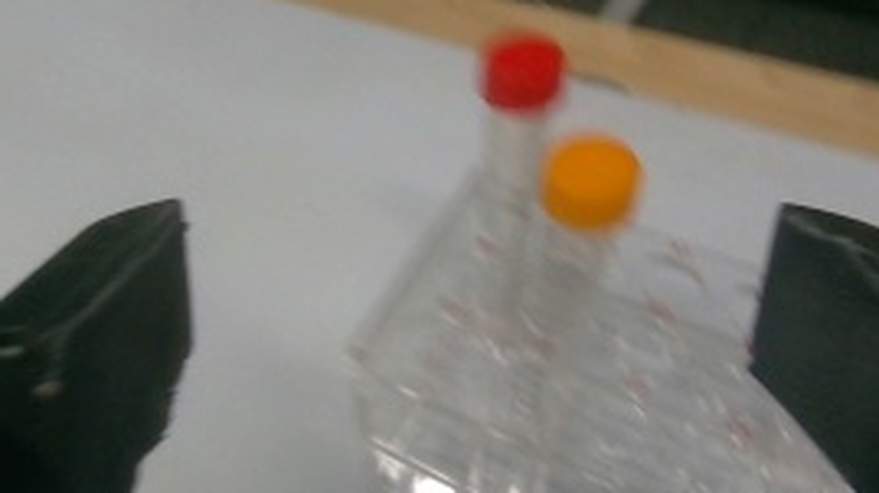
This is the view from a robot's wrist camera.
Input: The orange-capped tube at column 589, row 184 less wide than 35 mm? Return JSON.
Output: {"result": true}
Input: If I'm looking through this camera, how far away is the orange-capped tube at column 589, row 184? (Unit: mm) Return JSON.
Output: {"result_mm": 146}
